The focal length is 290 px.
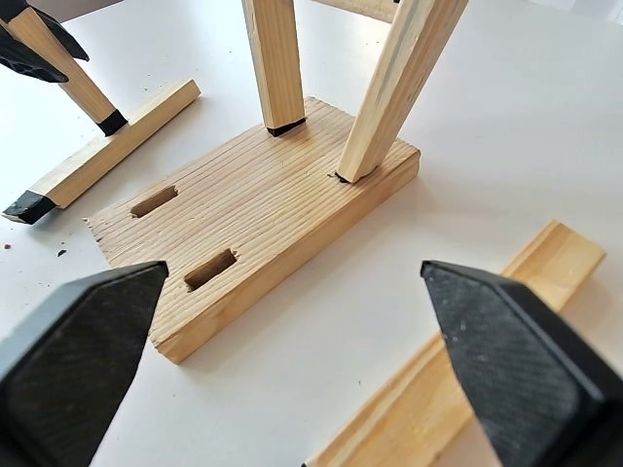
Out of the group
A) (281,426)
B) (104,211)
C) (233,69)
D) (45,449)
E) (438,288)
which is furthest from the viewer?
(233,69)

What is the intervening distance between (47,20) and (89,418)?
352 mm

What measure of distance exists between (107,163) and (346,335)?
288 millimetres

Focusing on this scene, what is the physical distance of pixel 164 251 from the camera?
199 mm

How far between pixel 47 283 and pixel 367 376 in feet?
0.80

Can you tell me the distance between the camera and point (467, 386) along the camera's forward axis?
0.240 feet

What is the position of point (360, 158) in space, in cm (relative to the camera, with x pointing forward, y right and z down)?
(19.8, 3.6, -6.2)

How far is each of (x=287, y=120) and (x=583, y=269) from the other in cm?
23.0

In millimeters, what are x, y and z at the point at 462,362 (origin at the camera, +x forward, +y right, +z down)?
(75, 40, 29)

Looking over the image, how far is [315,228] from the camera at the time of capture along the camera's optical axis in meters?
0.20

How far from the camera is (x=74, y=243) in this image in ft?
0.81

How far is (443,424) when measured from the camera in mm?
128

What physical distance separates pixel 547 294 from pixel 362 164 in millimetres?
129

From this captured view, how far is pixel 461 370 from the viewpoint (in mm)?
76

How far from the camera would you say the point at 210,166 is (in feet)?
0.81

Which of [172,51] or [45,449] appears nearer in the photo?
[45,449]

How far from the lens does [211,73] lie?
1.307 feet

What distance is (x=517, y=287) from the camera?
0.212ft

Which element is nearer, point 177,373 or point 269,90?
point 177,373

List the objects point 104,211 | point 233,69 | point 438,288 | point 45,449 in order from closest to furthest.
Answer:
point 45,449 < point 438,288 < point 104,211 < point 233,69

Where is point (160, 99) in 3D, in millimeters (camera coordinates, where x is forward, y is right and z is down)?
(336, -166, -171)

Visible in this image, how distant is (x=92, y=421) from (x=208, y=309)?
4.37 inches

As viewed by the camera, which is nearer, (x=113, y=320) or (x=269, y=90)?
(x=113, y=320)
